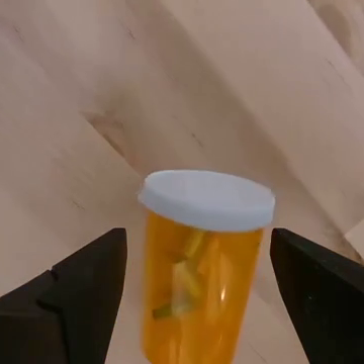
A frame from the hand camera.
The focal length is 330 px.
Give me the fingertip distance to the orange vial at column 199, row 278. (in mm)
14 mm
